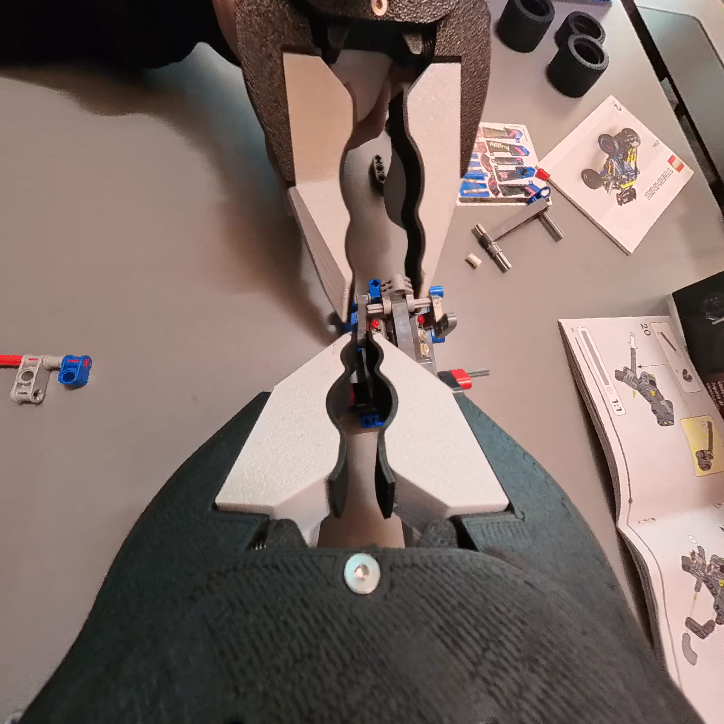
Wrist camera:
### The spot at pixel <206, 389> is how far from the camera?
16.1 cm

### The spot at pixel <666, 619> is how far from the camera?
16.9 cm

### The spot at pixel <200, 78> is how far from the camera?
20.7 cm

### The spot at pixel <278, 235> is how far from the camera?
19.1 cm

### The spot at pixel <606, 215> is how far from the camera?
24.9 cm

